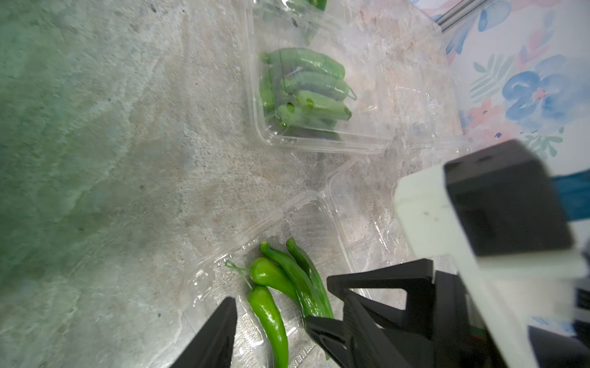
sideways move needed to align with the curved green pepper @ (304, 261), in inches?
0.6 inches to the right.
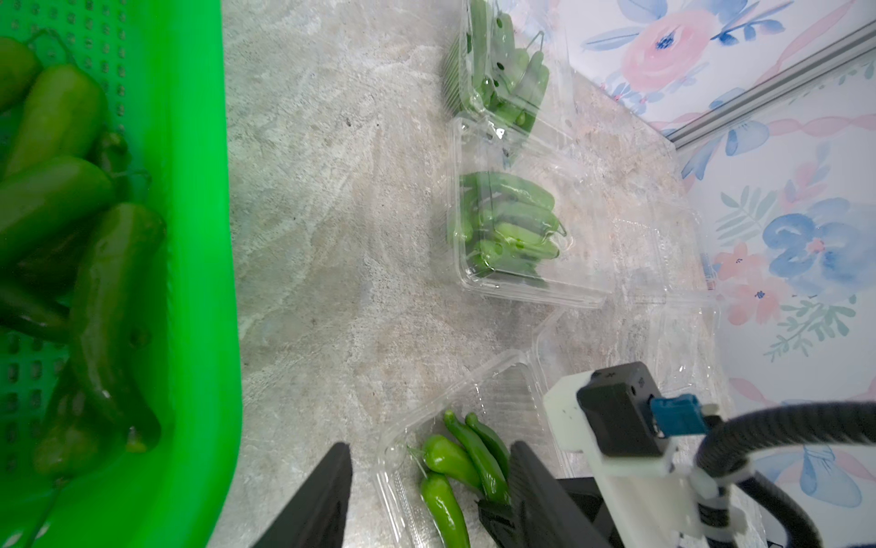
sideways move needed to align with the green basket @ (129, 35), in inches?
7.0 inches to the left.
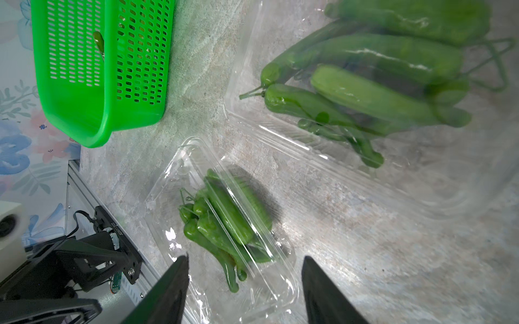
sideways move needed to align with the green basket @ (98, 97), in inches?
12.1 inches to the left.
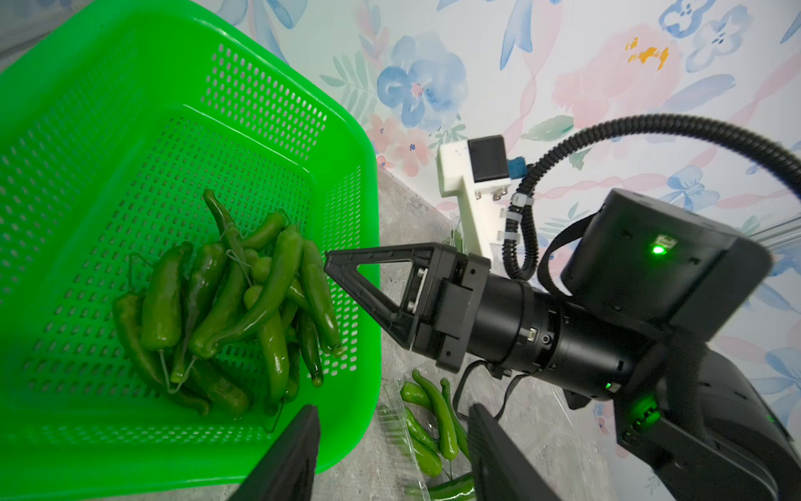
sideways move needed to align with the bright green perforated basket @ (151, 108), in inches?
9.8 inches to the left.
